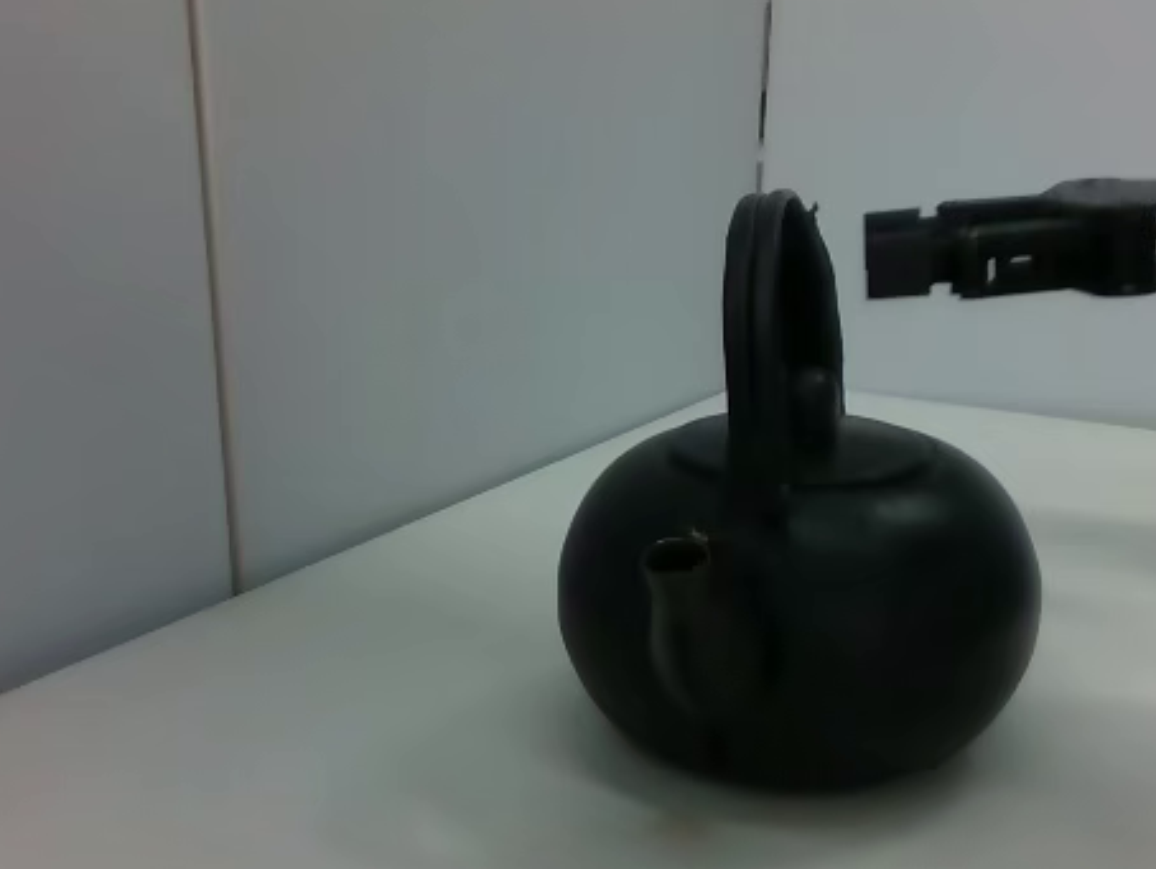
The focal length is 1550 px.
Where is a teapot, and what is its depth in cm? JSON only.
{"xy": [798, 584], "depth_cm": 38.8}
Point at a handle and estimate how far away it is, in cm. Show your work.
Pixel: (780, 317)
Edges: (777, 192), (788, 482)
Apparent size = sqrt((788 - 777)^2 + (482 - 192)^2) = 290 px
Actual size: about 7.5 cm
Depth = focal length * actual size / apparent size = 1550 * 7.5 / 290 = 40.1 cm
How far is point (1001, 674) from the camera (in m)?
0.410
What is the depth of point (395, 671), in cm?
50.8
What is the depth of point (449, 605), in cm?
56.2
